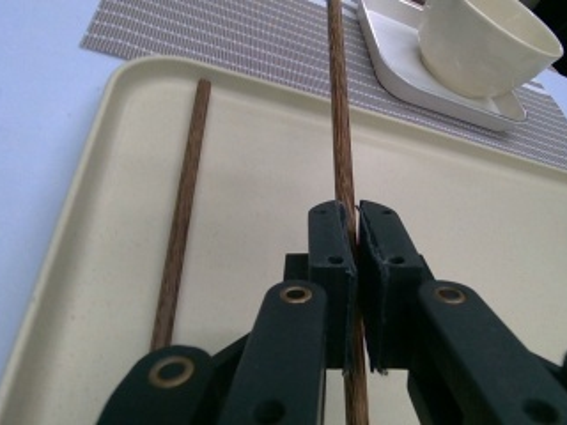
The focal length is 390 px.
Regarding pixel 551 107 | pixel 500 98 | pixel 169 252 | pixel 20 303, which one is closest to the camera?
pixel 20 303

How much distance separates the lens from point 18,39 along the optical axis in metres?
0.188

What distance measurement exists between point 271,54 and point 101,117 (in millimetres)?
139

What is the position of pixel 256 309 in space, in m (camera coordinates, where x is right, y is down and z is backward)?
(-0.010, 0.037, -0.147)

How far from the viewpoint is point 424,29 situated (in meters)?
0.309

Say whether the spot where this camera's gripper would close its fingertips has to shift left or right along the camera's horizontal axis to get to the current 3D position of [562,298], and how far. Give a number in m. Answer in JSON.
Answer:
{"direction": "right", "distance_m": 0.148}

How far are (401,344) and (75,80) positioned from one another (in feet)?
0.605

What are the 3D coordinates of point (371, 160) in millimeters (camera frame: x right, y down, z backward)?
(53, -31, -226)

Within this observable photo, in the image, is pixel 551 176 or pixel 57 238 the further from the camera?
pixel 551 176

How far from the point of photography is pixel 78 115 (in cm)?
17.4

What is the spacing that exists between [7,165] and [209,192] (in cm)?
7.4

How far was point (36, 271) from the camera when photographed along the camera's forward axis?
130mm

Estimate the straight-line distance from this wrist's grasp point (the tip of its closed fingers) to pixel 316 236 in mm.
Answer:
26

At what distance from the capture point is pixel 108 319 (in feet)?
0.419

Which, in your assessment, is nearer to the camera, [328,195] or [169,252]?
[169,252]

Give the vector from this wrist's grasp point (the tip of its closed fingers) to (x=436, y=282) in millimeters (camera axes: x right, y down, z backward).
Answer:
(12, 6, 39)

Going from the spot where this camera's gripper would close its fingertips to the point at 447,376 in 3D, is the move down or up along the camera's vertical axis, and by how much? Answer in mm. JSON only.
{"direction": "down", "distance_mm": 18}

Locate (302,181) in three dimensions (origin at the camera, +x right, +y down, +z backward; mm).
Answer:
(10, -16, -195)

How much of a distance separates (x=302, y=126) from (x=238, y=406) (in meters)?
0.189

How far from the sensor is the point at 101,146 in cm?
15.9

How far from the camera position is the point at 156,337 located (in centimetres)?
12.7

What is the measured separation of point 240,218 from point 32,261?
0.075 meters

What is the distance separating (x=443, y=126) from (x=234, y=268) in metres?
0.214

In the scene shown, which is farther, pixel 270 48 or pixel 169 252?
pixel 270 48

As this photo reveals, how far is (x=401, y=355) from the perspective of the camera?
7.8 cm

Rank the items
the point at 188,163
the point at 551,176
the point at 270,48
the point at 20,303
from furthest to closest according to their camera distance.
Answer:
the point at 551,176 > the point at 270,48 > the point at 188,163 > the point at 20,303

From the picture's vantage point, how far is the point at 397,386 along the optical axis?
0.473 ft
